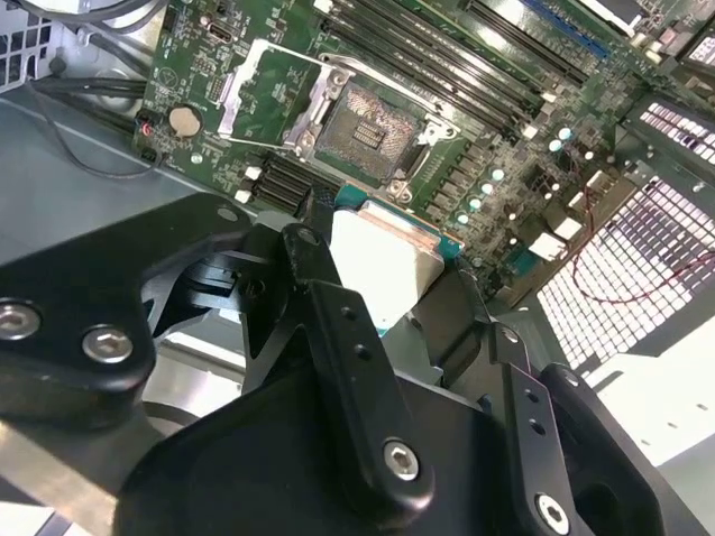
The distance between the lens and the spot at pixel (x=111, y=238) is 7.8 cm.
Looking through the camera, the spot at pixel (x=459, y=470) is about 7.4 cm away.
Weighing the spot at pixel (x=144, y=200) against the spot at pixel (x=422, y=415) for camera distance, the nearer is the spot at pixel (x=422, y=415).
